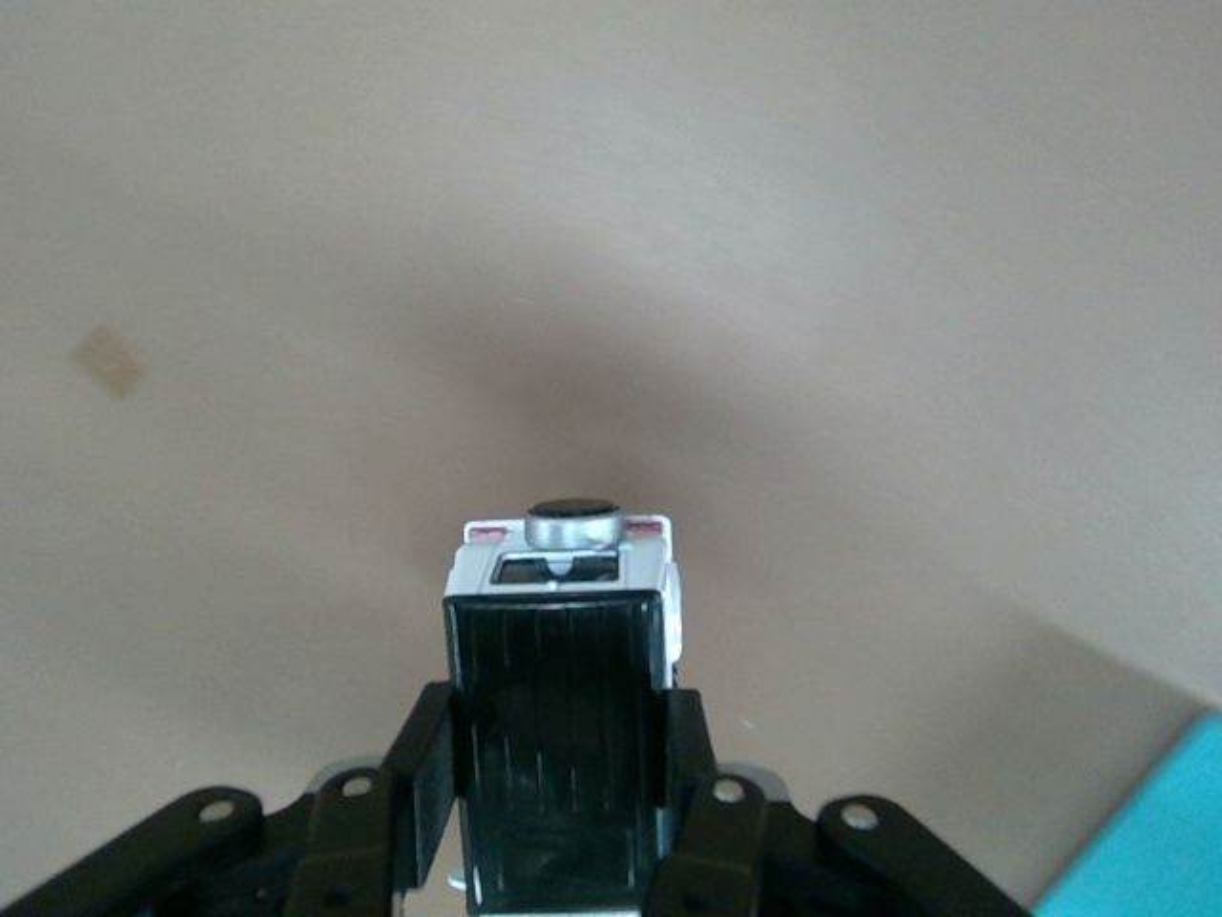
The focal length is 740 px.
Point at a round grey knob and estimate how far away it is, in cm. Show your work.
Pixel: (579, 524)
Endpoints: (526, 524), (623, 524)
Apparent size = 623 − 526 = 97 px
Real size ≈ 2.2 cm
Distance from the camera = focal length × real size ÷ apparent size = 740 × 2.2 ÷ 97 = 16.8 cm
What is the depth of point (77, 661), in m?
0.374
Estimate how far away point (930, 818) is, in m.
0.389
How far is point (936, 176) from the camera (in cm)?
30.8
